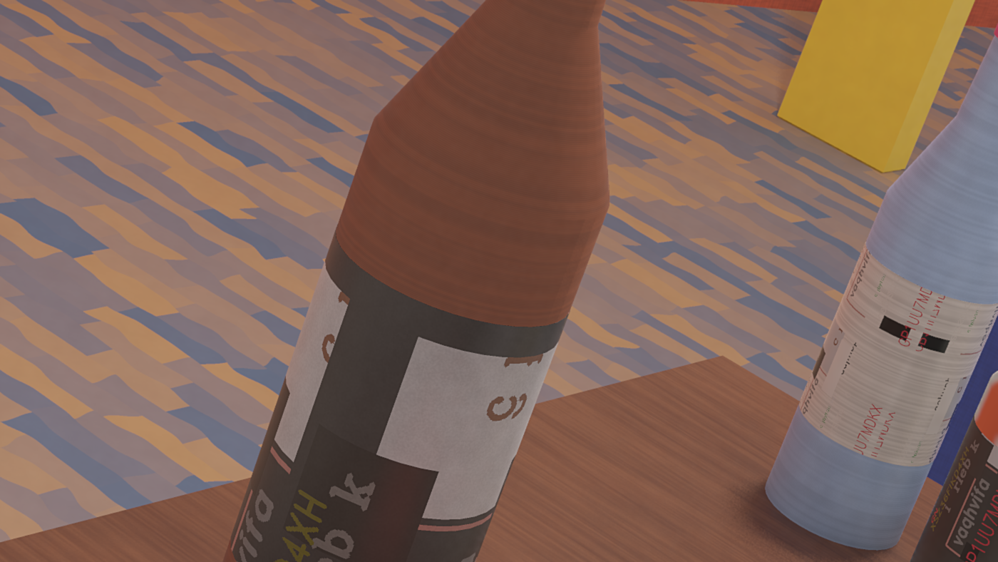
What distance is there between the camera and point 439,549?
2.890 ft

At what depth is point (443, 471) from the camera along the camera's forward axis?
2.844 ft

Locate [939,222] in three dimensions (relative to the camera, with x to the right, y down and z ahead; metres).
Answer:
(0.173, -0.023, 1.128)

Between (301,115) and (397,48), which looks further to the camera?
(397,48)

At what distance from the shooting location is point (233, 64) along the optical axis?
3.723 m

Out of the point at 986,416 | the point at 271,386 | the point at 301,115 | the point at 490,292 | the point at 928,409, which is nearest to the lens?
the point at 490,292

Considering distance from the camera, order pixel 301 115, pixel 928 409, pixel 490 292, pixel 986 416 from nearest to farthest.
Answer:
pixel 490 292
pixel 986 416
pixel 928 409
pixel 301 115

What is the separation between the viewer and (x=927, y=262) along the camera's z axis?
1132 mm

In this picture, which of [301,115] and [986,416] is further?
[301,115]

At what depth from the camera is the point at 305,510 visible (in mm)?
875

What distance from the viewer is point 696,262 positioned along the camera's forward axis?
11.884 feet

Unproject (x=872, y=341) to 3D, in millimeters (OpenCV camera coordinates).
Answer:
(150, 24, 1149)

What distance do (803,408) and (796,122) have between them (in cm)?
318.8

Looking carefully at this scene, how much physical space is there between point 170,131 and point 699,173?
86.6cm

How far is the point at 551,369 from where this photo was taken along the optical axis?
10.276 feet

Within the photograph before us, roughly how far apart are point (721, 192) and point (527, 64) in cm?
310.0

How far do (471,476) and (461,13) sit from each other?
3.457 meters

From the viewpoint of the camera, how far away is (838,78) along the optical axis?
4.289 m

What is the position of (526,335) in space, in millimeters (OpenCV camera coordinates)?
(8, 16, 857)

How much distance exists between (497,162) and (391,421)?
86mm

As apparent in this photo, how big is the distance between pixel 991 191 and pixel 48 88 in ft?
7.892

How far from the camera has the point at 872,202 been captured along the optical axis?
13.504ft

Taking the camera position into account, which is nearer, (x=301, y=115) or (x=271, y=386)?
(x=271, y=386)
